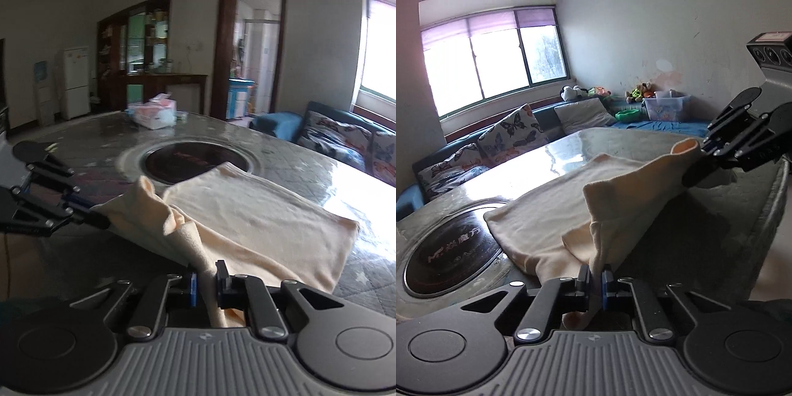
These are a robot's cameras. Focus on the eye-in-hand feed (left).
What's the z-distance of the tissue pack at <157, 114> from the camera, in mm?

639

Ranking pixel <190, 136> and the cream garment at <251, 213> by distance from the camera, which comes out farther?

pixel <190, 136>

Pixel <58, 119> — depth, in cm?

365.1

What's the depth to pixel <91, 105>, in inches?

157.7

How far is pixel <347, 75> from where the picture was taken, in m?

1.449

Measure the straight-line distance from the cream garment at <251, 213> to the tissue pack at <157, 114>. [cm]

46.8

